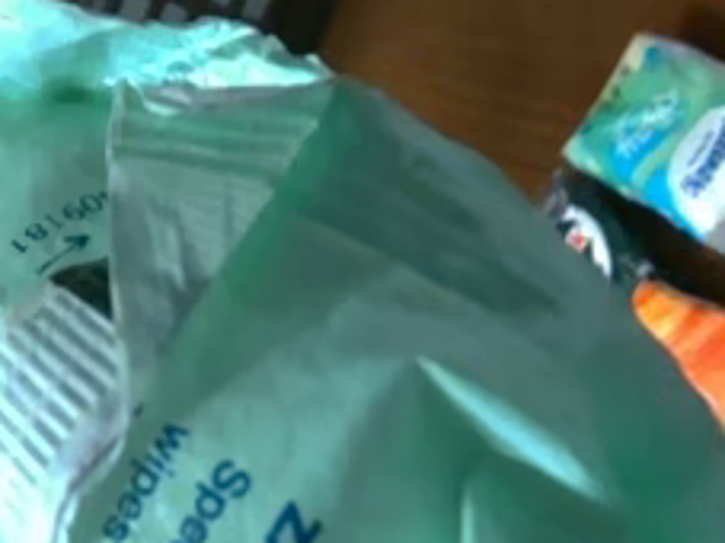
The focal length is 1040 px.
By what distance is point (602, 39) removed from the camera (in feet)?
1.472

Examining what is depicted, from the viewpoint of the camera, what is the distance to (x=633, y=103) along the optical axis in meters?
0.389

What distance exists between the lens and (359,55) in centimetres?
56.1

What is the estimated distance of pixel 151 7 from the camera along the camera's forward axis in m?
0.508

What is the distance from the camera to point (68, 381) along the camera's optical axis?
0.071m

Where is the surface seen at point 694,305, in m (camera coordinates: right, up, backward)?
(0.108, -0.012, -0.357)

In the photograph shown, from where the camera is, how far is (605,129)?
39.5cm

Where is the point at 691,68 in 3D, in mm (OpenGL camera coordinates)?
(110, 68, -376)

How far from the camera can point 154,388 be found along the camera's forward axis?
6.6cm

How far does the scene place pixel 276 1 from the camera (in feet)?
1.829

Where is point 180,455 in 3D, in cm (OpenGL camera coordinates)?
(-1.2, -1.2, -6.4)

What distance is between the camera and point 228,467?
6.3 centimetres
